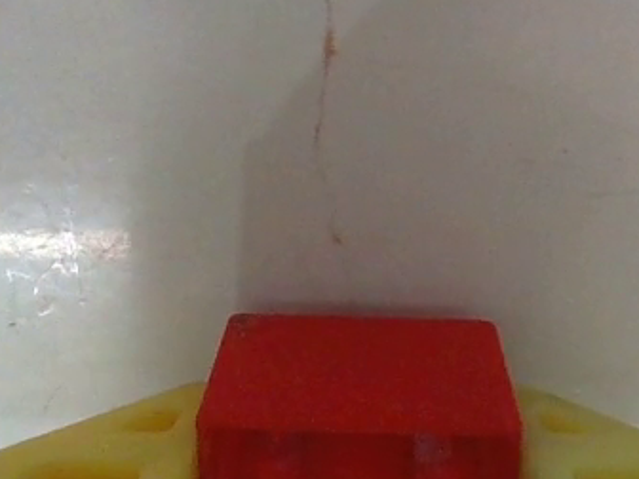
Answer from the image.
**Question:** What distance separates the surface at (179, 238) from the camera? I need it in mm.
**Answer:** 92 mm

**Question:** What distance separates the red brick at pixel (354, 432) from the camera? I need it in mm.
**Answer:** 78 mm

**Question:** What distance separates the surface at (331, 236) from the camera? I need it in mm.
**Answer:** 90 mm

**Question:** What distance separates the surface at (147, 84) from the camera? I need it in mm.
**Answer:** 83 mm

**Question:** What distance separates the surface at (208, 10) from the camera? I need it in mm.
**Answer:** 79 mm

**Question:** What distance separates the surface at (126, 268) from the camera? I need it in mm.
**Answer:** 95 mm

